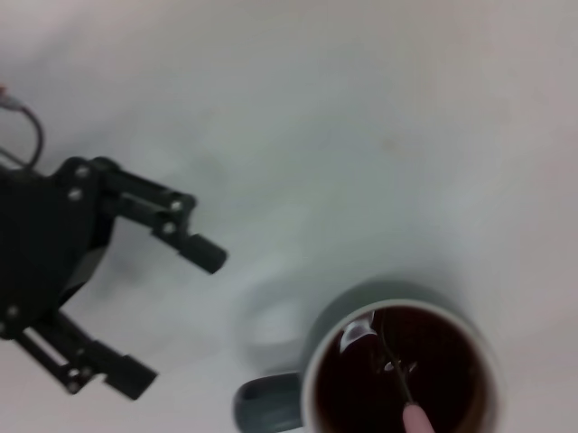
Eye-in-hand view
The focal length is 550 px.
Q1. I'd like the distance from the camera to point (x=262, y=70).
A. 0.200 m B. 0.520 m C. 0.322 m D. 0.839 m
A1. C

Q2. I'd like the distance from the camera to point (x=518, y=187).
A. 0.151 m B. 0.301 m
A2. B

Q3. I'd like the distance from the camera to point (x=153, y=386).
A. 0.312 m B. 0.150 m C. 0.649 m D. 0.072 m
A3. A

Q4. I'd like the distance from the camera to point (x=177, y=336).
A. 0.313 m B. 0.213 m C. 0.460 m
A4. A

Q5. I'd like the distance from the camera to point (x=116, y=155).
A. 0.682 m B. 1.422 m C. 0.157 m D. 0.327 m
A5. D

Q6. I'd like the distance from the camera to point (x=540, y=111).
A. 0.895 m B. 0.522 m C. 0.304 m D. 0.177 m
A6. C

